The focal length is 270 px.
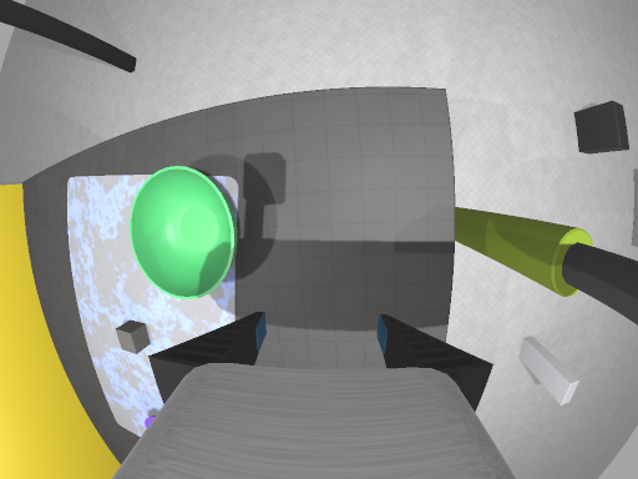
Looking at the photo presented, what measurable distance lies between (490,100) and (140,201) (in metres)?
1.343

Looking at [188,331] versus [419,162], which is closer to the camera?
[419,162]

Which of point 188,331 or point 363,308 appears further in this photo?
point 188,331

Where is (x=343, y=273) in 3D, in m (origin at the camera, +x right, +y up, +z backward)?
(0.026, -0.037, -0.287)

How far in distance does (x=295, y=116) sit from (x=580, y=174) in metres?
1.574

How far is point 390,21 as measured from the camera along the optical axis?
937mm

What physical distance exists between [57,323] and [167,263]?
1.517 ft

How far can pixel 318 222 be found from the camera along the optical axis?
0.281 m

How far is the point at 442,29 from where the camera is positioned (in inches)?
35.77

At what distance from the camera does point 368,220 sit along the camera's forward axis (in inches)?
10.82

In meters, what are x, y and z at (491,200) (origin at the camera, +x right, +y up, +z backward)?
(0.771, 0.175, -1.025)

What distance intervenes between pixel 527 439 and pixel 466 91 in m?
2.417

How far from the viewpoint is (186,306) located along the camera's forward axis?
1.042 feet

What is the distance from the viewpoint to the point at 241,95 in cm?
107.8

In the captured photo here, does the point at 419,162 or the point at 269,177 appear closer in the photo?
the point at 419,162

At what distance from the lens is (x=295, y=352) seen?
0.311 meters

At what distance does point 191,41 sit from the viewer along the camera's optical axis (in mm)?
1051
